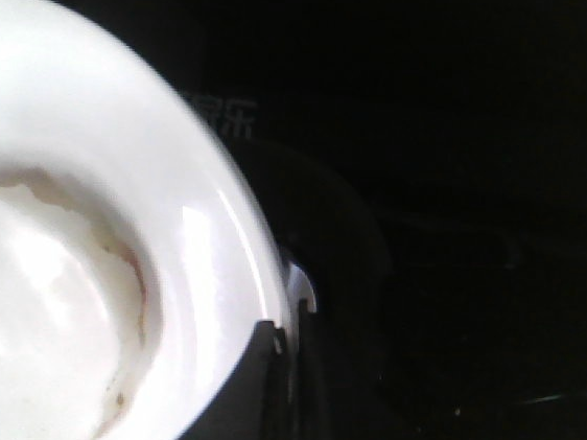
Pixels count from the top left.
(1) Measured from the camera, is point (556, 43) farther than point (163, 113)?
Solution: Yes
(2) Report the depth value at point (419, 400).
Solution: 179 millimetres
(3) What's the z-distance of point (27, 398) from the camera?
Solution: 138 millimetres
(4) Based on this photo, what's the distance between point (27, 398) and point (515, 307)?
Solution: 148 millimetres
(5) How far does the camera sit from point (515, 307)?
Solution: 170 millimetres
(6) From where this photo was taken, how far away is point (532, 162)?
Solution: 171 millimetres
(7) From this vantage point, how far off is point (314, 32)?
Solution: 193 millimetres
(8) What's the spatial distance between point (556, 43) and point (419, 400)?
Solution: 127 millimetres
